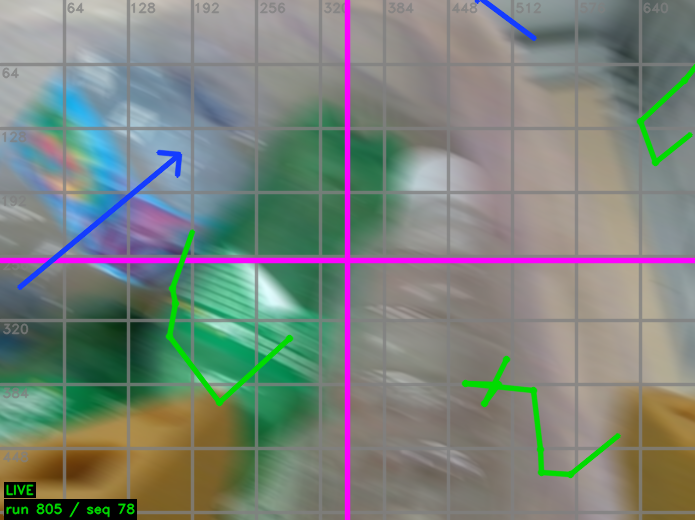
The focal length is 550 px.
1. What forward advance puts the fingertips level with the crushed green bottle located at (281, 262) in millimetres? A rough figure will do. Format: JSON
{"answer_mm": 86}
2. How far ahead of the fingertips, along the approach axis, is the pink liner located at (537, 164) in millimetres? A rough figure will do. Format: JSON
{"answer_mm": 65}
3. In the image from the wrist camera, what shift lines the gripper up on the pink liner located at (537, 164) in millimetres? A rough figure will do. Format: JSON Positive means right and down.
{"right_mm": 28, "down_mm": -20}
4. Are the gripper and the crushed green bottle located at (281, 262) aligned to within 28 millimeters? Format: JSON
{"answer": false}
